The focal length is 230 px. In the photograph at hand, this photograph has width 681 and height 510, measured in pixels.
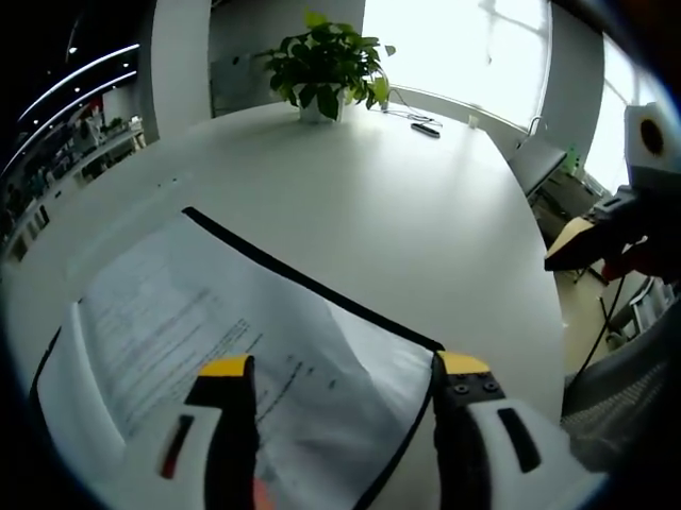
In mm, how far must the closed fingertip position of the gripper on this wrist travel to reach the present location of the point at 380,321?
46

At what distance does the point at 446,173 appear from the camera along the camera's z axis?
1.221 feet

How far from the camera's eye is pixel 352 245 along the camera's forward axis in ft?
0.685

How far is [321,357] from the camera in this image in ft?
0.400

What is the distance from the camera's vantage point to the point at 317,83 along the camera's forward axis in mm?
453

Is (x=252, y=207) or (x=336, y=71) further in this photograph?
(x=336, y=71)

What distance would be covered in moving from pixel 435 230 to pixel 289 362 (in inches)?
8.01

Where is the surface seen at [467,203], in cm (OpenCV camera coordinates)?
(18.8, -7.8, 29.7)

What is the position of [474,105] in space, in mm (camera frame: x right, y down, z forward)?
(1189, -1365, 1452)

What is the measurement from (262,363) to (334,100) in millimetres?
575

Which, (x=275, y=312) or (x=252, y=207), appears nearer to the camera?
(x=275, y=312)

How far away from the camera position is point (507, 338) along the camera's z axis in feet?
0.476

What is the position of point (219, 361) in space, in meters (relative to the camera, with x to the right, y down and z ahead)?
(-0.059, 0.050, 0.086)

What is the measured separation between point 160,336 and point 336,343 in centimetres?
13.0

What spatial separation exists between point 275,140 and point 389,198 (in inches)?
12.45

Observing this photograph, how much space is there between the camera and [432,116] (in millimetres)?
1091

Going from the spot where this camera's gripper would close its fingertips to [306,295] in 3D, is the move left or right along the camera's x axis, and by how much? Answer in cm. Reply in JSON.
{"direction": "left", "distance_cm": 2.9}

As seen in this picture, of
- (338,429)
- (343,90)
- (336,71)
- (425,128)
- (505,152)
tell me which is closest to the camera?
(338,429)

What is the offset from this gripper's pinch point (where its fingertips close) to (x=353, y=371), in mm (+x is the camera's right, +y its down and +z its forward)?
(2, 8, 1)

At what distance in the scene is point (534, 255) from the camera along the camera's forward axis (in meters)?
0.229

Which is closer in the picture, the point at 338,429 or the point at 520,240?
the point at 338,429

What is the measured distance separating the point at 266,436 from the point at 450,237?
0.248 metres

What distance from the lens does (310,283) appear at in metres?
0.174

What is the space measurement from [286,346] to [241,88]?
10.857 ft

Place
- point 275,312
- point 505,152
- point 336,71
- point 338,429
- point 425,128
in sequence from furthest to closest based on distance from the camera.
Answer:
point 505,152, point 425,128, point 336,71, point 275,312, point 338,429

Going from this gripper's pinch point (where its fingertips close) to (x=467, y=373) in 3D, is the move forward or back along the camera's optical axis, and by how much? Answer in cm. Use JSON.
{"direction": "back", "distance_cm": 3.9}

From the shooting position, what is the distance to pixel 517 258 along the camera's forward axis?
8.65 inches
